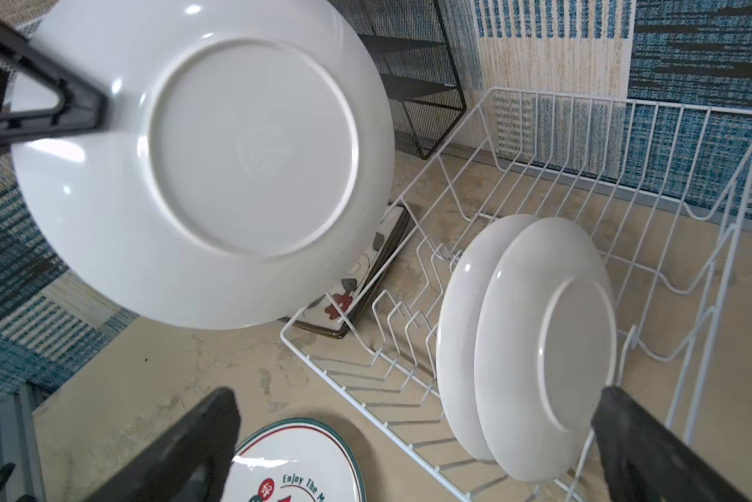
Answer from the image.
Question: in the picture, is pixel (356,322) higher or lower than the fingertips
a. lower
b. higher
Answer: b. higher

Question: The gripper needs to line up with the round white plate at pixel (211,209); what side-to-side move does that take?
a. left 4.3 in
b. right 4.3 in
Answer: a. left 4.3 in

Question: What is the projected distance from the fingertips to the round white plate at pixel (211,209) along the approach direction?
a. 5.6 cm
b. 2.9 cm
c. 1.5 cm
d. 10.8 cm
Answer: d. 10.8 cm

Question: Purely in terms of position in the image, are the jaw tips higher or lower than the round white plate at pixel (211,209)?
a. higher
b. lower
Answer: b. lower

